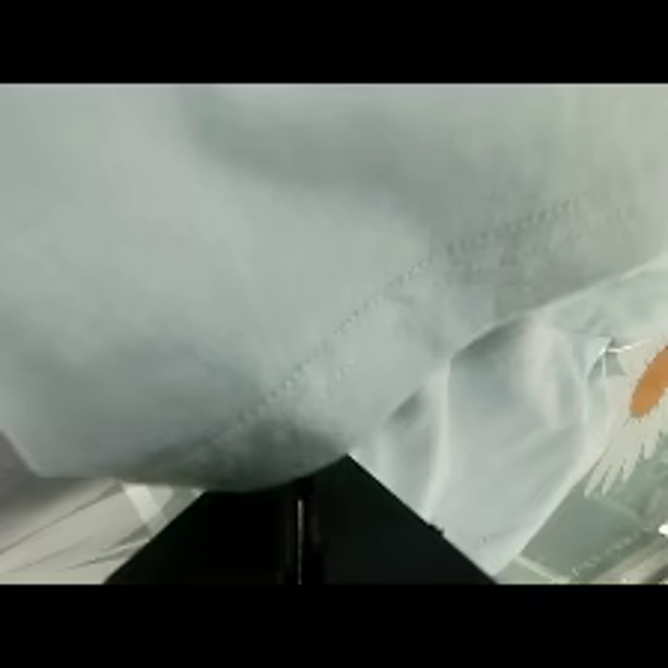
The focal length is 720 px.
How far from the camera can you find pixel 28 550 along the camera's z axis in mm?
134

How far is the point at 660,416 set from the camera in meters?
0.302

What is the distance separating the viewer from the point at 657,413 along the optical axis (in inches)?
11.71
